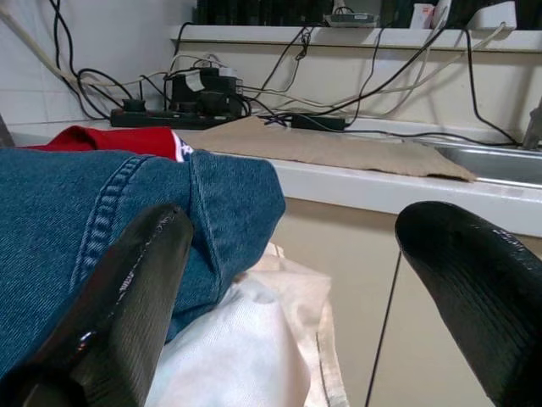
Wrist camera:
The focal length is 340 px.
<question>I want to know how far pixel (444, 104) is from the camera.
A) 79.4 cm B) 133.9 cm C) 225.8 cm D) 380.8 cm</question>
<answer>A</answer>
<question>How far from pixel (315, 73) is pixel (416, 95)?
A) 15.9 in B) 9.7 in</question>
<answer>B</answer>
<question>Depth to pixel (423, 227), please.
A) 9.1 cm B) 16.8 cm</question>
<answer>A</answer>
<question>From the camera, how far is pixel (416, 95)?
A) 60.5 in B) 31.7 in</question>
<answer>B</answer>
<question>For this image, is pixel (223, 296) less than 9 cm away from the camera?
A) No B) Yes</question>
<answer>A</answer>
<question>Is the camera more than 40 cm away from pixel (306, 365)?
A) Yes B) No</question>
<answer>B</answer>
